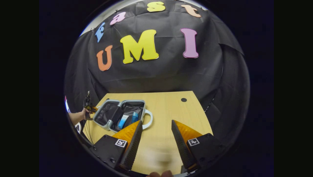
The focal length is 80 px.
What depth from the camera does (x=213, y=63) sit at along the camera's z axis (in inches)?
23.15

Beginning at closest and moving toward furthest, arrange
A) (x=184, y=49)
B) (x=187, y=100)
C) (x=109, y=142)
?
1. (x=109, y=142)
2. (x=184, y=49)
3. (x=187, y=100)

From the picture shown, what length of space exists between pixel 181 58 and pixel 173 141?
0.722 meters

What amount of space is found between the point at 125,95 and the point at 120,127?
0.498 metres

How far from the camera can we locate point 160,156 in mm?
326

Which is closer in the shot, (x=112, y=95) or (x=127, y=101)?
(x=127, y=101)

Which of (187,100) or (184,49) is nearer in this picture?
(184,49)

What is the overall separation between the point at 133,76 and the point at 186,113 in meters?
0.629

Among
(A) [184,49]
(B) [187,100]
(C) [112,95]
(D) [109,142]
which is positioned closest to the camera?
(D) [109,142]

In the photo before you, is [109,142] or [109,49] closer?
[109,142]

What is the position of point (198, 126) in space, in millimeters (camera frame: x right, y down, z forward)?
(295, 238, 460)

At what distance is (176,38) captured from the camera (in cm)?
49.7

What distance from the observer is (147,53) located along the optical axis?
2.024ft

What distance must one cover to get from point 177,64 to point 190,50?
0.635 ft

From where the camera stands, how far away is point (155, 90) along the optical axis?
86.5cm

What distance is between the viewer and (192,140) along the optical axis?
0.076m

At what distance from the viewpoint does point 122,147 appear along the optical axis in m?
0.065

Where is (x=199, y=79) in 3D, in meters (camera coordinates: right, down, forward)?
(0.453, -0.195, 0.725)

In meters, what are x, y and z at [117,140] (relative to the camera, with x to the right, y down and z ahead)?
(-0.048, 0.062, 0.077)

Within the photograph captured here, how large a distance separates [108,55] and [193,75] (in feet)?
2.928

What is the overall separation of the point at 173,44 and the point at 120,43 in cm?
48.2

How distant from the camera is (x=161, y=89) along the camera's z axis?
85.1 cm

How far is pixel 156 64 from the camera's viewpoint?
678 mm
